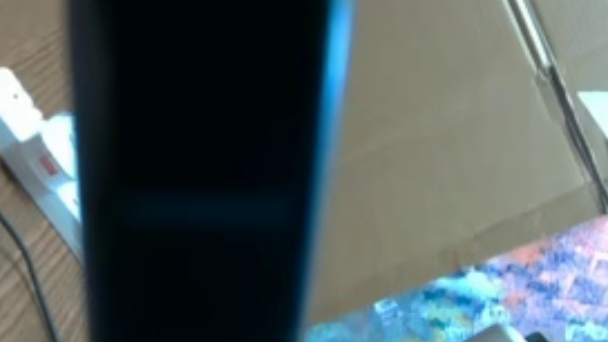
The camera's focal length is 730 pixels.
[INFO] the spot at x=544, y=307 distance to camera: 110.2 cm
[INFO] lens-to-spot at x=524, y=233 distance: 104.1 cm
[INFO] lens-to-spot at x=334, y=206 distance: 102.4 cm
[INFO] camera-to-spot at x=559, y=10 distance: 93.8 cm
